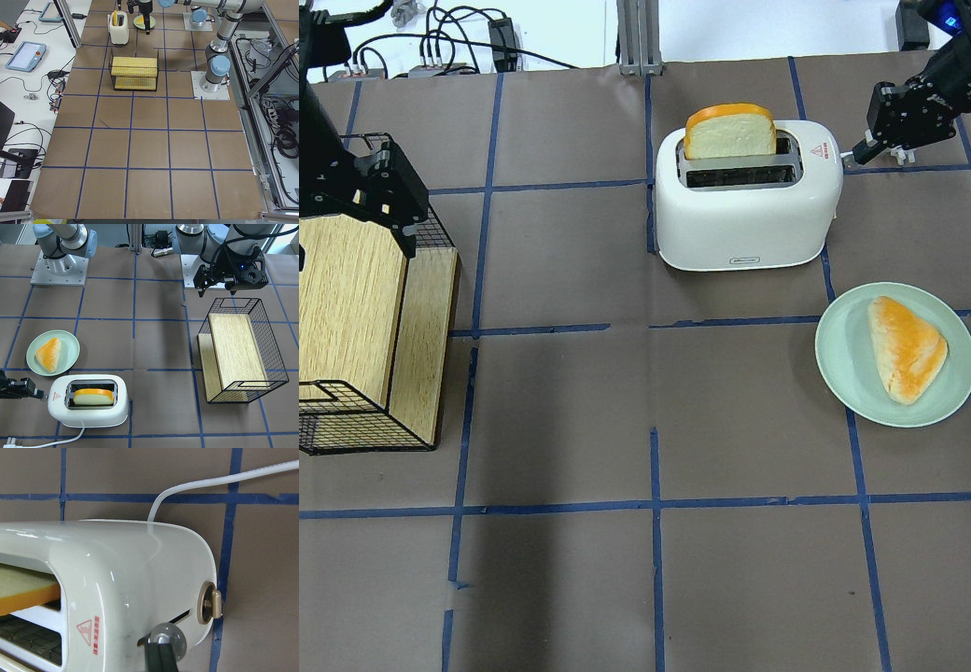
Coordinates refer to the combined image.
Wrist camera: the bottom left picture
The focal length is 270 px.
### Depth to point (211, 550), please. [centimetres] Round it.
Its depth is about 29 cm.

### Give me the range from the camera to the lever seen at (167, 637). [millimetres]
Close to 160 mm.

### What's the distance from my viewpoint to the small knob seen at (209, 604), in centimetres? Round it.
Estimated at 25 cm.

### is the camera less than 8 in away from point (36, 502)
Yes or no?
no

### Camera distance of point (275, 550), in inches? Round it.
Close to 10 in.

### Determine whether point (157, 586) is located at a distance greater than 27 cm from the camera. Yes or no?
no

